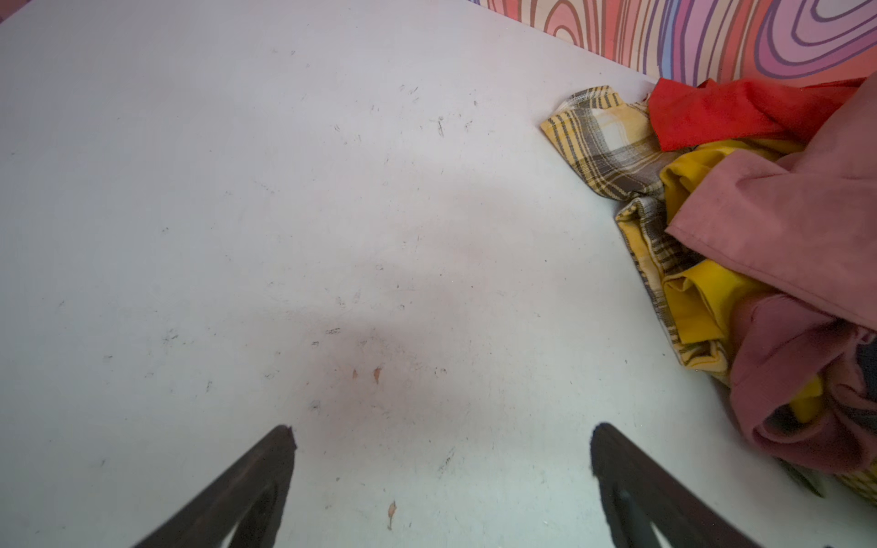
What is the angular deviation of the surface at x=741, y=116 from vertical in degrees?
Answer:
44°.
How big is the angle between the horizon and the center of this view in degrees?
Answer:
63°.
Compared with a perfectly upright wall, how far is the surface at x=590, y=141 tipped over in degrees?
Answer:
75°.
